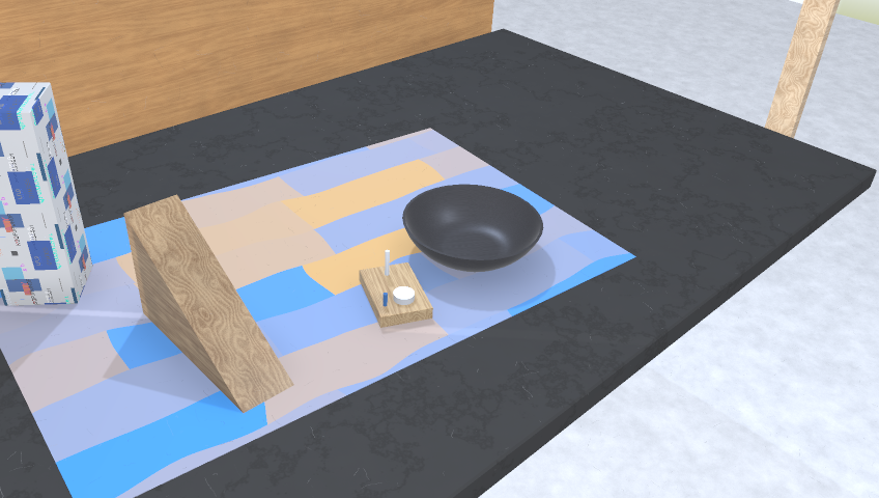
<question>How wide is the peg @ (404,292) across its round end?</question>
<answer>2.0 cm</answer>
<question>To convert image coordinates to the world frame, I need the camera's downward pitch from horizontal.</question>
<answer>34°</answer>
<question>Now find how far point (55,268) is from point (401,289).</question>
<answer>31.7 cm</answer>
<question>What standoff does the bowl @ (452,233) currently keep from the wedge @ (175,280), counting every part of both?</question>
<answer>18.7 cm</answer>
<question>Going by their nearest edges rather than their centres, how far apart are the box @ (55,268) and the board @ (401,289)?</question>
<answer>26.5 cm</answer>
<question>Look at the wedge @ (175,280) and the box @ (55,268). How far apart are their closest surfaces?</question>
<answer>6.4 cm</answer>
